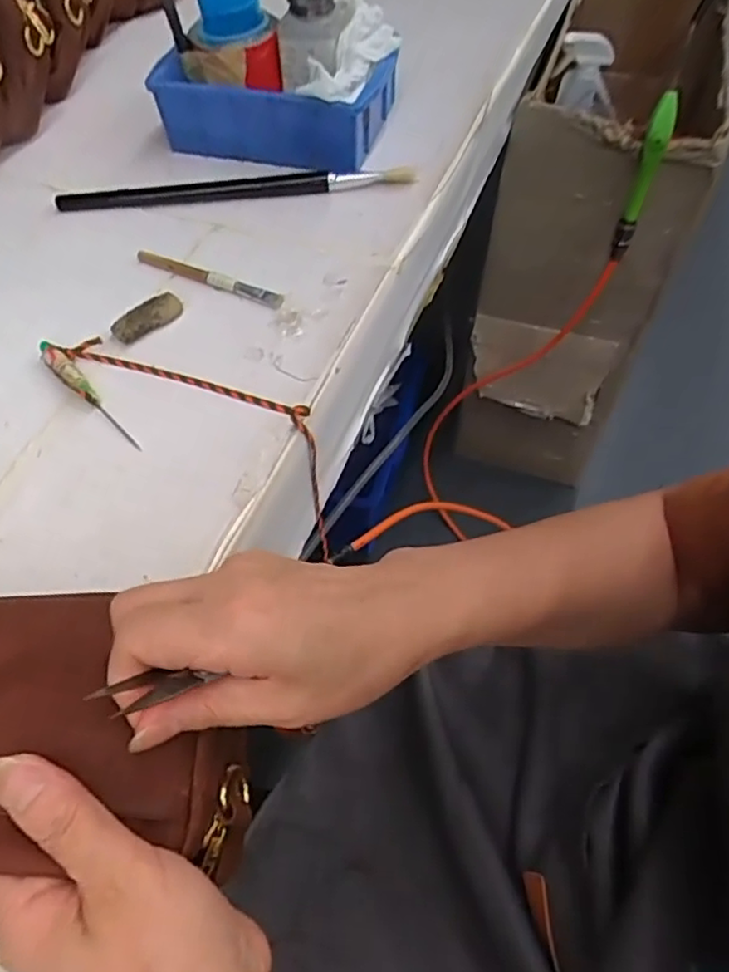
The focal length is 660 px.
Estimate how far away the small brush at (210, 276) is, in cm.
50.3
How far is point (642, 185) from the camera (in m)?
0.75
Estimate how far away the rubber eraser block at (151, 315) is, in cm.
47.6
